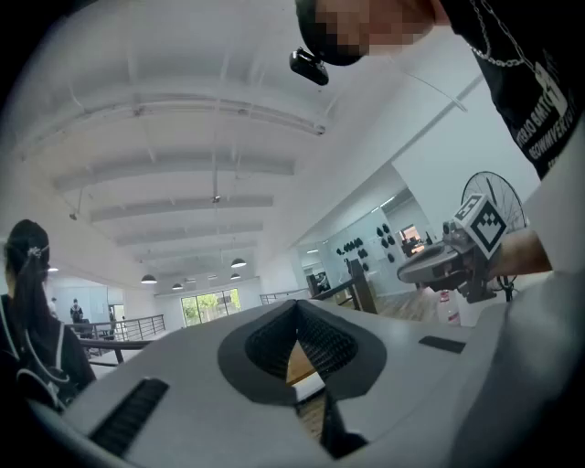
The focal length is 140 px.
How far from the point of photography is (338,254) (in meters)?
4.67

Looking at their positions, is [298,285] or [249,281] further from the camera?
[249,281]

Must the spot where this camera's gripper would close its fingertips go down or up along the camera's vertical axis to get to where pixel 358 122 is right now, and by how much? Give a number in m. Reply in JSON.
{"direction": "up", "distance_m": 1.585}

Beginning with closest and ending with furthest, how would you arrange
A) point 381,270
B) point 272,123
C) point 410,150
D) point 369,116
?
point 410,150, point 369,116, point 272,123, point 381,270

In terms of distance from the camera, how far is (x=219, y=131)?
1.77 m

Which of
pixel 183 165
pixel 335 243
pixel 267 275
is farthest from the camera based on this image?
pixel 267 275

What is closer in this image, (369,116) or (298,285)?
(369,116)

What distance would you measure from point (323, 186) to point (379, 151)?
1148 millimetres

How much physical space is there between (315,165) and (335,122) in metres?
0.85

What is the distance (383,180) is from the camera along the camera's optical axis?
6.027ft

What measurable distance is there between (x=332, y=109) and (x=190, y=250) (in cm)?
644.3

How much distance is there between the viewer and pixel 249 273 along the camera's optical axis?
6.53m

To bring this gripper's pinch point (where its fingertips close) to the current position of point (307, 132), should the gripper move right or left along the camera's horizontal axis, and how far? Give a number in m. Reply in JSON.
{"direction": "right", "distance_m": 0.218}

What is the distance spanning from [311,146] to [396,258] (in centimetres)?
329.9

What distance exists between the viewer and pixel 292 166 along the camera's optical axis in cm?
307.0

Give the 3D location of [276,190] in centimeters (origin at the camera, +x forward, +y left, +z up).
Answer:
(389.5, 50.6, 122.2)

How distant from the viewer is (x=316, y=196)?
2.59m

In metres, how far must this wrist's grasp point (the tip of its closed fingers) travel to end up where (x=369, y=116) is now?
2.22

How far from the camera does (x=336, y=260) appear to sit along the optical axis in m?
4.76

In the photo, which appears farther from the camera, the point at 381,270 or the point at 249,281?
the point at 249,281

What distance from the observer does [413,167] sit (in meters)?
1.14

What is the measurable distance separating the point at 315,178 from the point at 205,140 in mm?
2084

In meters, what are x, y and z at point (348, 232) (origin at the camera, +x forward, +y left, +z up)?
(4.251, -1.752, -0.001)

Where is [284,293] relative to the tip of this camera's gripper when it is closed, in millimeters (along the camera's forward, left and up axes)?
(4522, 333, -2113)

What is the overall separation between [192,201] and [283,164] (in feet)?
8.29

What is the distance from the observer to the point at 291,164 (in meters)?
3.03

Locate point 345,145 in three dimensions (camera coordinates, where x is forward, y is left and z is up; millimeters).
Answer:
(1794, -775, 1297)
